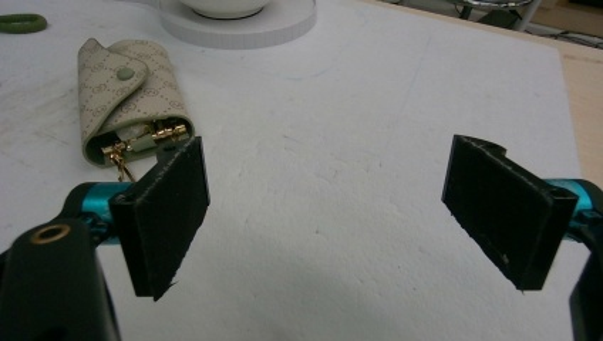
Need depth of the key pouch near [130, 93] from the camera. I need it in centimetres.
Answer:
18.2
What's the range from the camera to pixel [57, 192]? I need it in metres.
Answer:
0.169
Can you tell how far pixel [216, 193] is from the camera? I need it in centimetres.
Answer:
17.4
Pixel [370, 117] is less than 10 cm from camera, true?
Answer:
no
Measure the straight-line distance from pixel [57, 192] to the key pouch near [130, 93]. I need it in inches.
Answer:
2.7
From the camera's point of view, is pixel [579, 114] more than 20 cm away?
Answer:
yes
